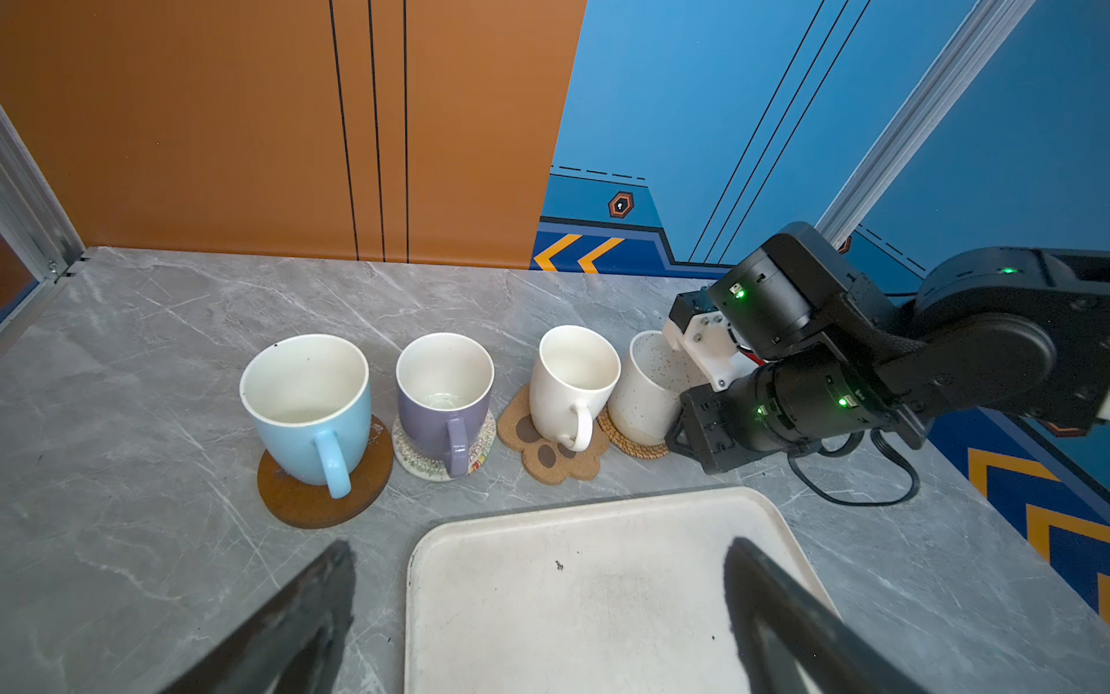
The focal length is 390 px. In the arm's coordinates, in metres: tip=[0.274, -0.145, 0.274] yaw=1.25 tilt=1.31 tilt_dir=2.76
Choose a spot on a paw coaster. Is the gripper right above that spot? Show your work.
Paw coaster: at (552, 460)
Where the gripper would land: below the picture
Offset right in the picture ≈ 0.079 m
Offset up in the picture ≈ 0.192 m
Picture right, in the arm's axes = (cos(yaw), sin(yaw)) = (cos(1.25), sin(1.25)) = (0.315, 0.949)
Picture up, in the arm's axes = (-sin(yaw), cos(yaw)) = (-0.949, 0.315)
Move = offset right × picture right + offset up × picture up = 0.079 × (0.315, 0.949) + 0.192 × (-0.949, 0.315) = (-0.157, 0.135) m
Goal = tip + move = (0.274, -0.145) + (-0.157, 0.135) = (0.117, -0.010) m
Length of the move = √((-0.157)² + 0.135²) = 0.207 m
Lined up (within 0.02 m)? 0.207 ≥ 0.02, so no
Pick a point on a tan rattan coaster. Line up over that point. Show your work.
Tan rattan coaster: at (629, 445)
Where the gripper would land: below the picture
Offset right in the picture ≈ 0.172 m
Offset up in the picture ≈ 0.222 m
Picture right, in the arm's axes = (cos(yaw), sin(yaw)) = (cos(1.25), sin(1.25)) = (0.315, 0.949)
Picture up, in the arm's axes = (-sin(yaw), cos(yaw)) = (-0.949, 0.315)
Move = offset right × picture right + offset up × picture up = 0.172 × (0.315, 0.949) + 0.222 × (-0.949, 0.315) = (-0.156, 0.233) m
Goal = tip + move = (0.274, -0.145) + (-0.156, 0.233) = (0.118, 0.088) m
Length of the move = √((-0.156)² + 0.233²) = 0.280 m
Lined up to begin with (within 0.02 m)? 0.280 ≥ 0.02, so no
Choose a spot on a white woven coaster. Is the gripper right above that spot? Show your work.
White woven coaster: at (421, 463)
Where the gripper would land: below the picture
Offset right in the picture ≈ -0.053 m
Offset up in the picture ≈ 0.172 m
Picture right, in the arm's axes = (cos(yaw), sin(yaw)) = (cos(1.25), sin(1.25)) = (0.315, 0.949)
Picture up, in the arm's axes = (-sin(yaw), cos(yaw)) = (-0.949, 0.315)
Move = offset right × picture right + offset up × picture up = -0.053 × (0.315, 0.949) + 0.172 × (-0.949, 0.315) = (-0.180, 0.004) m
Goal = tip + move = (0.274, -0.145) + (-0.180, 0.004) = (0.094, -0.141) m
Length of the move = √((-0.180)² + 0.004²) = 0.180 m
Lined up (within 0.02 m)? 0.180 ≥ 0.02, so no
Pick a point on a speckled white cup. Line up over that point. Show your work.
Speckled white cup: at (649, 391)
Where the gripper would land: below the picture
Offset right in the picture ≈ 0.154 m
Offset up in the picture ≈ 0.221 m
Picture right, in the arm's axes = (cos(yaw), sin(yaw)) = (cos(1.25), sin(1.25)) = (0.315, 0.949)
Picture up, in the arm's axes = (-sin(yaw), cos(yaw)) = (-0.949, 0.315)
Move = offset right × picture right + offset up × picture up = 0.154 × (0.315, 0.949) + 0.221 × (-0.949, 0.315) = (-0.161, 0.216) m
Goal = tip + move = (0.274, -0.145) + (-0.161, 0.216) = (0.113, 0.071) m
Length of the move = √((-0.161)² + 0.216²) = 0.269 m
Lined up to begin with (within 0.02 m)? 0.269 ≥ 0.02, so no
